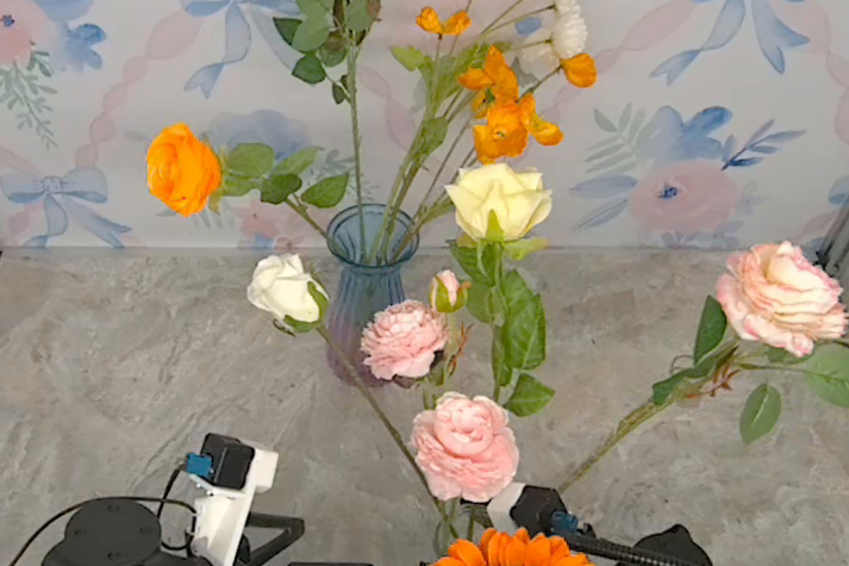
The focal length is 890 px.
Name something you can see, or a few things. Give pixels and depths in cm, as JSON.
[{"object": "large orange ranunculus stem", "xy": [186, 170], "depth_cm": 71.9}, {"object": "orange poppy flower stem", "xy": [493, 118], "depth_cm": 83.1}, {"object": "pink rose flower stem", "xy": [330, 10], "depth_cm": 87.8}, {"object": "white flower stem", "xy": [548, 12], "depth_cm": 88.5}]
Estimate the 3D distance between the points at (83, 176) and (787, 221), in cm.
96.6
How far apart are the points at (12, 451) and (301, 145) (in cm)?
51.2
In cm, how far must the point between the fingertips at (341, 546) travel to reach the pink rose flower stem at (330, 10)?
52.3
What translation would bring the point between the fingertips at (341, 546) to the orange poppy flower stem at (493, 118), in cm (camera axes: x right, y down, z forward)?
14.0, -36.7, 14.6
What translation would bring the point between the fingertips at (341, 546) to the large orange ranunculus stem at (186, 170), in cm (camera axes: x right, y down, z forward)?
-12.6, -29.6, 3.4
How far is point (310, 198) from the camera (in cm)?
84.1
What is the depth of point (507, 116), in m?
0.83
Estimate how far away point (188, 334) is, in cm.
114.0
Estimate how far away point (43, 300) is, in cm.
118.8
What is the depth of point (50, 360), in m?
1.12
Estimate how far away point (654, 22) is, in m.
1.01
